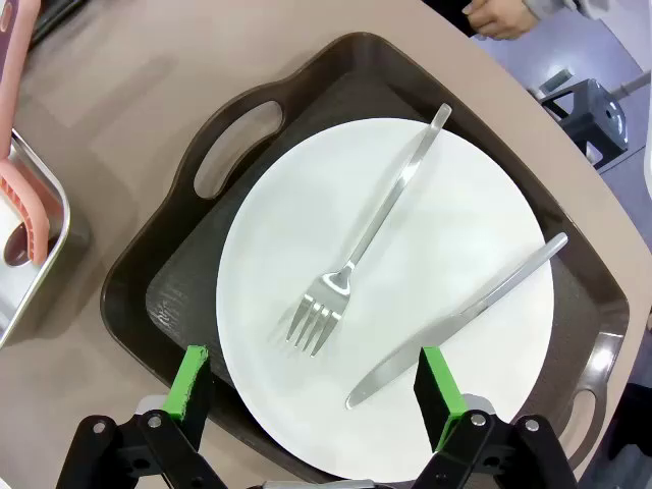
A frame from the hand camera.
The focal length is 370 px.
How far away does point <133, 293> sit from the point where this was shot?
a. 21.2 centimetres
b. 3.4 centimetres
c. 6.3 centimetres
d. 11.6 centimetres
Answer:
a
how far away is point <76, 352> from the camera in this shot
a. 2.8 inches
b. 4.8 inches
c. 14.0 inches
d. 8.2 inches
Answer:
d
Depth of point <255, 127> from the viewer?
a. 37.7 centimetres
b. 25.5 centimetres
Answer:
b
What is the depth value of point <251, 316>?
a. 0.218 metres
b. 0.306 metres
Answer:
a
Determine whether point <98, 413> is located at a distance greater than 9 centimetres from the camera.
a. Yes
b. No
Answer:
a
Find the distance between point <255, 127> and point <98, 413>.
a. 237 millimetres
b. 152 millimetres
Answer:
a
